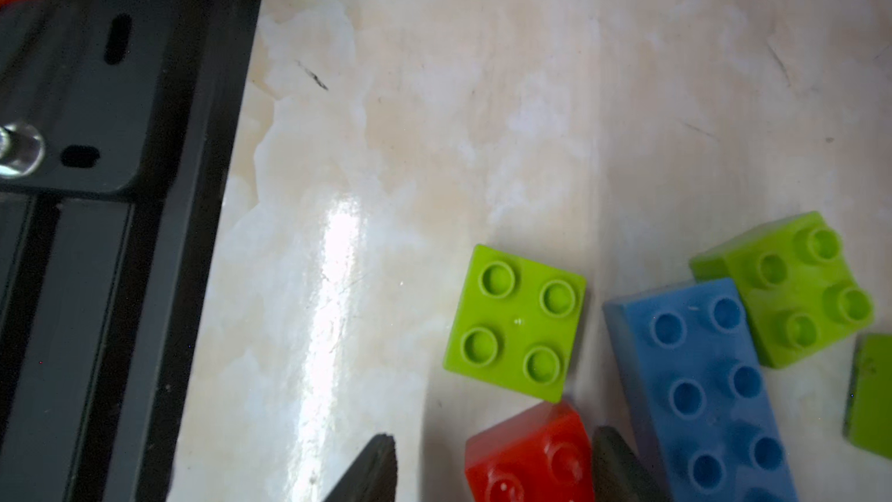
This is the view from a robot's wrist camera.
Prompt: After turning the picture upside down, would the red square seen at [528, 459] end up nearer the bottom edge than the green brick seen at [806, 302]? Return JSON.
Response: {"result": "no"}

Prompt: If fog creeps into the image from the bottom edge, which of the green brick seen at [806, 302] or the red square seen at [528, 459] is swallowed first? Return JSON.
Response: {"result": "the red square"}

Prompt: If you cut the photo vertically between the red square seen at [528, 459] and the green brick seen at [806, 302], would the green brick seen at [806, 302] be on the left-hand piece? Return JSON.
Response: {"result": "no"}

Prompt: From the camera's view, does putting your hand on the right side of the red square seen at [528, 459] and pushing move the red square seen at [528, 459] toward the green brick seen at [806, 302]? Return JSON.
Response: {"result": "no"}

